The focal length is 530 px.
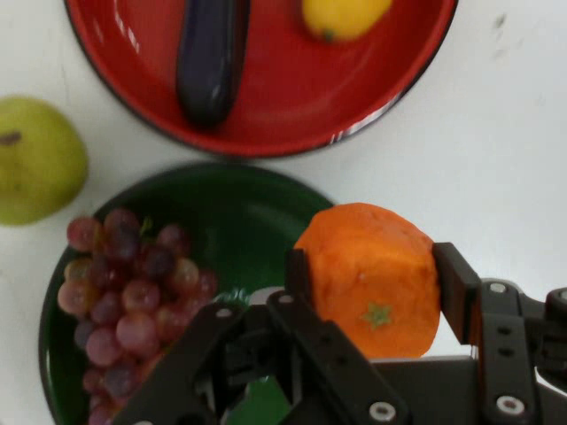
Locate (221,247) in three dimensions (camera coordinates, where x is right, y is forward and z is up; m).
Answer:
(-0.039, 0.335, -0.022)

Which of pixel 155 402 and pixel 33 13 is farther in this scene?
pixel 33 13

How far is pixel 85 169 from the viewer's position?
13.32 inches

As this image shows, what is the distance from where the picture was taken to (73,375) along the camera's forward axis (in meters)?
0.328

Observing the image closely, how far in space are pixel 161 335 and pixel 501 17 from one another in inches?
11.30

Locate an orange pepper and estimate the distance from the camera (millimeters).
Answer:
[377, 278], 173 millimeters

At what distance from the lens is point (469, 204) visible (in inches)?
13.14

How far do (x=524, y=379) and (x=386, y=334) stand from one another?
0.257 feet

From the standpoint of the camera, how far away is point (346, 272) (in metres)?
0.173

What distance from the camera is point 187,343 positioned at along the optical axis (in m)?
0.126

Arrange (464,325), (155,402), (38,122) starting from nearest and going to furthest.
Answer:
1. (155,402)
2. (464,325)
3. (38,122)

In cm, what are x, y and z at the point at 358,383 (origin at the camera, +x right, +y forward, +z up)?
(1.4, 10.0, -3.2)

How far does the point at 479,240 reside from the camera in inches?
13.09

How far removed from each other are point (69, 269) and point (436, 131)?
233mm

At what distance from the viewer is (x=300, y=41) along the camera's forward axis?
0.345 metres

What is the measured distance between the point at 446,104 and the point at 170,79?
0.175m

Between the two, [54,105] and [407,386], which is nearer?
[407,386]

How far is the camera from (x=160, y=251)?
0.303 m
